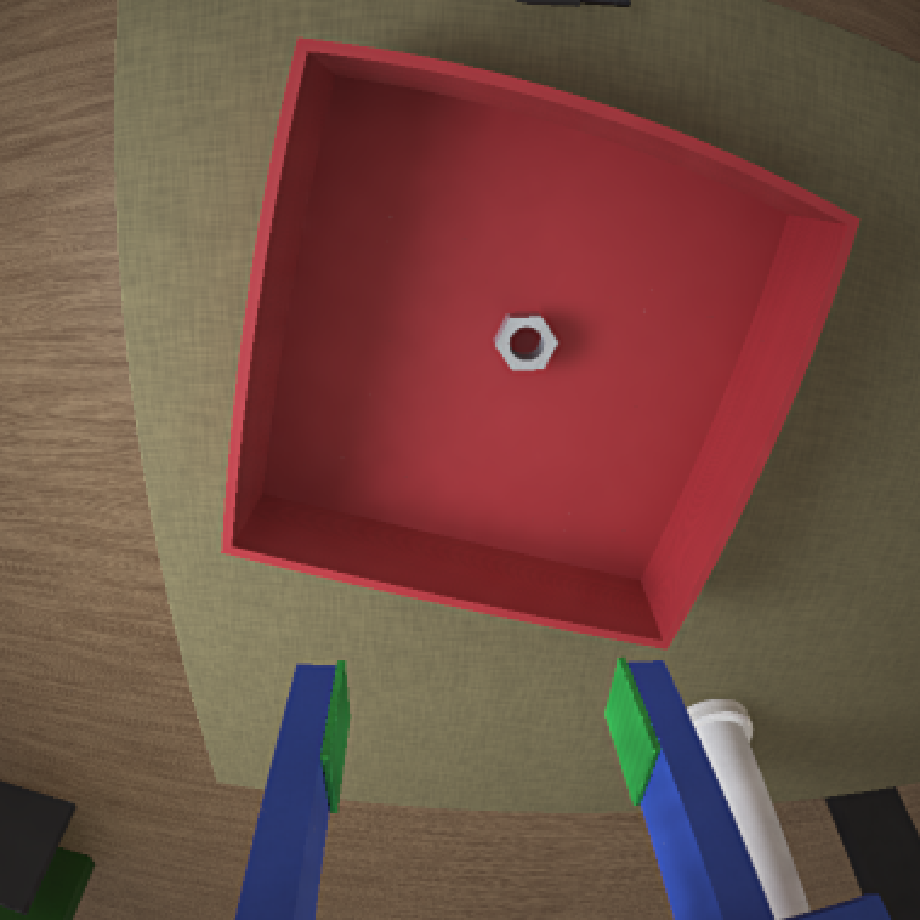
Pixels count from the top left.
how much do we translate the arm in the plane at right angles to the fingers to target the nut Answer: Right 5.8 cm, then up 0.0 cm.
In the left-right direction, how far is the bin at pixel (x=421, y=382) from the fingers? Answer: Left 1.2 cm.
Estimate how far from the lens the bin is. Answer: 38.6 cm.
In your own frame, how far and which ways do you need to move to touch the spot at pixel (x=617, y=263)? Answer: Right 10.6 cm, then up 5.8 cm, then forward 29.4 cm.
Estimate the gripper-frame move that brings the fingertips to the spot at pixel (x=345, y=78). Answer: Left 5.5 cm, then up 16.7 cm, then forward 29.6 cm.
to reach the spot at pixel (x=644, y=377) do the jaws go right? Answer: Yep.
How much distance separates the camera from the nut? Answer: 36.2 cm.
